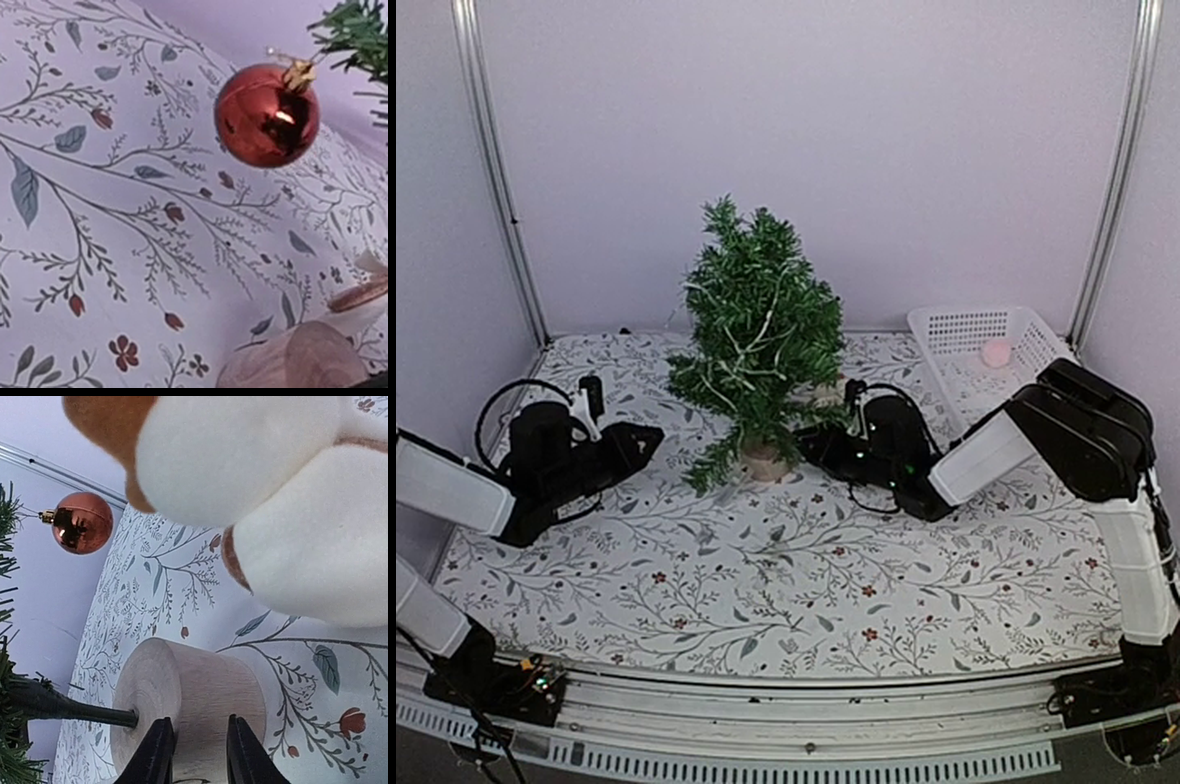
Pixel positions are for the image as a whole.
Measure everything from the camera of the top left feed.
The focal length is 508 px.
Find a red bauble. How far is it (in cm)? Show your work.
Location: (268, 114)
Edge pixels: (263, 63), (270, 169)
Size in the image = √((270 − 263)² + (169 − 63)²) = 106 px
Actual size ≈ 4.4 cm
Depth = focal length × actual size / size in the image = 508 × 4.4 / 106 = 21.1 cm
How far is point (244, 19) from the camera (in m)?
0.474
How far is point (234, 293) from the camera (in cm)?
30.9
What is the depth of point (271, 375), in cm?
23.7
